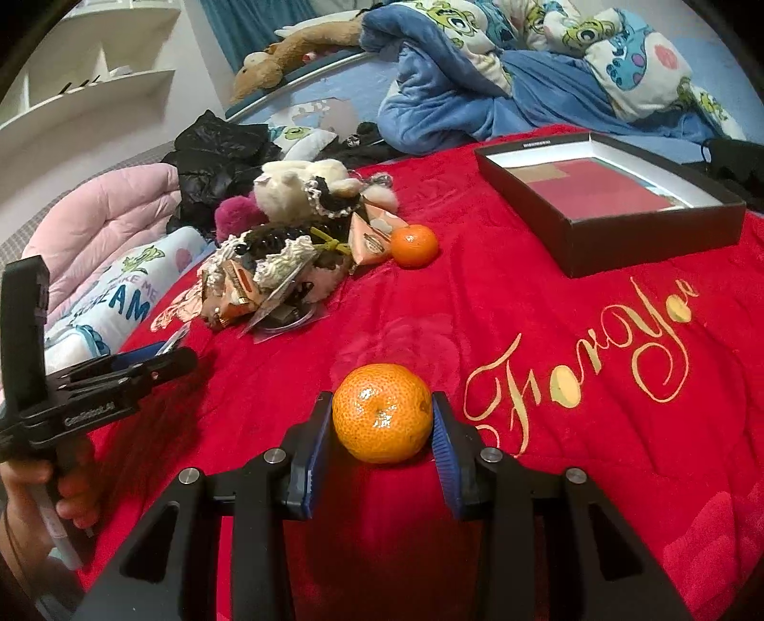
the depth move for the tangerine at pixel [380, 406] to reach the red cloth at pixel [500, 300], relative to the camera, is farther
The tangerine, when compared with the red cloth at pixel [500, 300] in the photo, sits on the left.
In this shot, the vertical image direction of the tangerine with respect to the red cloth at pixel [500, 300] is down.
